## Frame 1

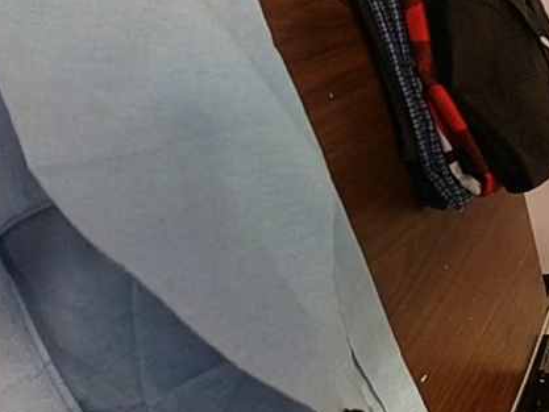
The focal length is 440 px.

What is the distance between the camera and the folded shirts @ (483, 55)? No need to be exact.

29 cm or so.

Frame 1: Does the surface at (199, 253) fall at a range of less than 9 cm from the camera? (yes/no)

No

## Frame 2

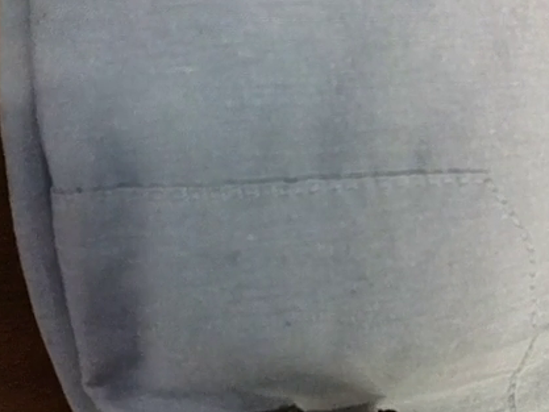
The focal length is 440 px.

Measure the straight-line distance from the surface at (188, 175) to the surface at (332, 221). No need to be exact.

Roughly 3 cm in a straight line.

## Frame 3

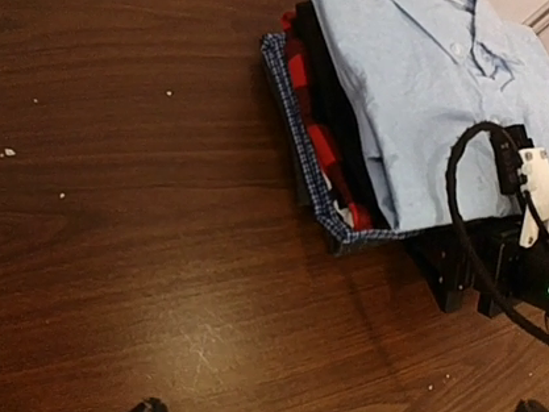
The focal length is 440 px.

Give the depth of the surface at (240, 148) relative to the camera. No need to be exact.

I'd say 36 cm.

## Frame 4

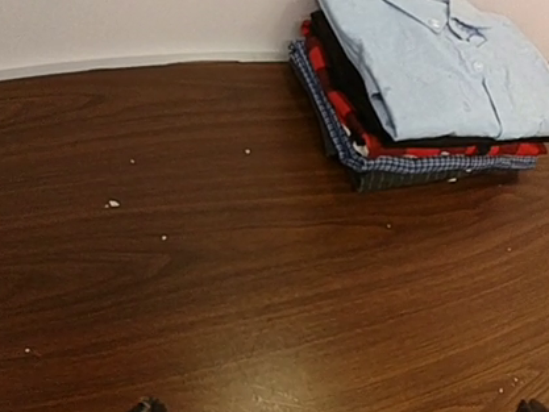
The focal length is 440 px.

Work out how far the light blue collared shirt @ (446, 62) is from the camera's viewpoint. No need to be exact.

Roughly 38 cm from the viewpoint.

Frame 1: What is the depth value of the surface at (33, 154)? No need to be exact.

14 cm from the camera.

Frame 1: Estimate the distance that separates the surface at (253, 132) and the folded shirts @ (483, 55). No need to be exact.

Estimated: 20 cm.

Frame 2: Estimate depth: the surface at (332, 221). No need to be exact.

8 cm, roughly.

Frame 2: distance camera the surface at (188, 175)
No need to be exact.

I'd say 8 cm.

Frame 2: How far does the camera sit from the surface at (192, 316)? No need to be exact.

8 cm.

